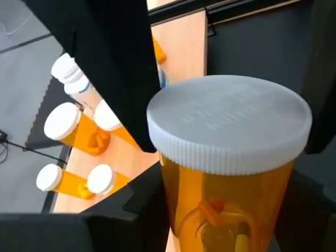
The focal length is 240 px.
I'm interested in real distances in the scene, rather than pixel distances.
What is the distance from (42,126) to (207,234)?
2.192 meters

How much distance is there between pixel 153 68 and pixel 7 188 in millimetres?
2221

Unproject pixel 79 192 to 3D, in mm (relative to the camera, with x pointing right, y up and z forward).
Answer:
(-99, -76, 280)

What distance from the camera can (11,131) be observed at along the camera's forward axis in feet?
7.223

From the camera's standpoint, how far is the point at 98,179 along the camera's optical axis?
0.219 meters

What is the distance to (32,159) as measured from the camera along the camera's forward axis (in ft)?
6.254

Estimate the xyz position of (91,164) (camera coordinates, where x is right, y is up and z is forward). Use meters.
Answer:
(-0.097, -0.050, 0.317)

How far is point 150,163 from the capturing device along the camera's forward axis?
0.276 meters

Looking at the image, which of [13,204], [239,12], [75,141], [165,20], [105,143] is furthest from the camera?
[13,204]

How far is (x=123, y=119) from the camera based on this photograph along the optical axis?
6.7 cm

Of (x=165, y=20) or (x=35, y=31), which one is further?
(x=35, y=31)

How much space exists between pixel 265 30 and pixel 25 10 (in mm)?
4028

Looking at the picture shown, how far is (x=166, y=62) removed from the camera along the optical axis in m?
0.345

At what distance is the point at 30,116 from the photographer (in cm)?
216.7

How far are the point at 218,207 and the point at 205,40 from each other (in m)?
0.314

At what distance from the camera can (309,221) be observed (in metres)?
0.062

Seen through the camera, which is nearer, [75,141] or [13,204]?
[75,141]
